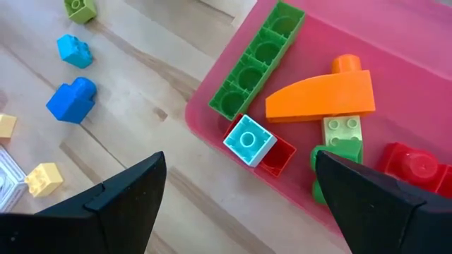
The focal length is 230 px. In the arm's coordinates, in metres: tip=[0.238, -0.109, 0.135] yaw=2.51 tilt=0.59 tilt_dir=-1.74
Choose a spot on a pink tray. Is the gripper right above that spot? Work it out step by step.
Pink tray: at (424, 106)
Spot straight below the gripper: (271, 164)
Error right in the image ≈ 0.145 m
Error up in the image ≈ 0.056 m
Image right, in the arm's axes = (cos(yaw), sin(yaw)) = (cos(2.51), sin(2.51)) = (-0.807, 0.590)
Image up, in the arm's axes = (-sin(yaw), cos(yaw)) = (-0.590, -0.807)
Move = error right * image right + error up * image up = 0.145 * (-0.807, 0.590) + 0.056 * (-0.590, -0.807) = (-0.150, 0.040) m
New position = tip + move = (0.238, -0.109) + (-0.150, 0.040) = (0.088, -0.069) m
Distance to move = sqrt((-0.150)^2 + 0.040^2) = 0.155 m
Lined up (within 0.02 m)? 0.155 >= 0.02, so no
